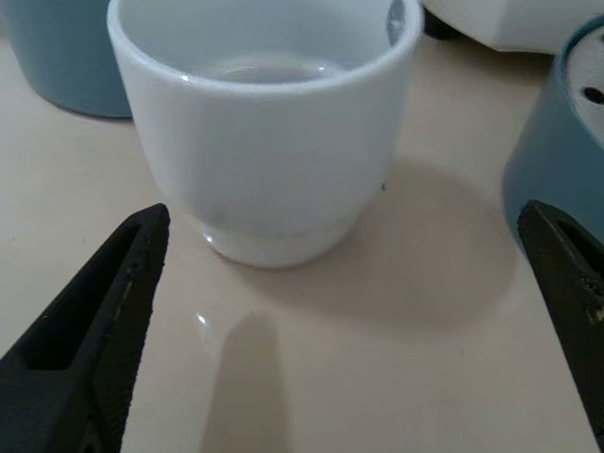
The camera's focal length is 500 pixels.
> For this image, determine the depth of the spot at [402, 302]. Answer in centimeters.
16.6 cm
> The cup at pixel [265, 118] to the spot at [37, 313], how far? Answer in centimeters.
10.2 cm
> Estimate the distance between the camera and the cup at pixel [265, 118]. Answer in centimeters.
12.1 cm
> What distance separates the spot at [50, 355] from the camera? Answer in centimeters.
8.2 cm
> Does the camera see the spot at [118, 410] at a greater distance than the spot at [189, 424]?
nope
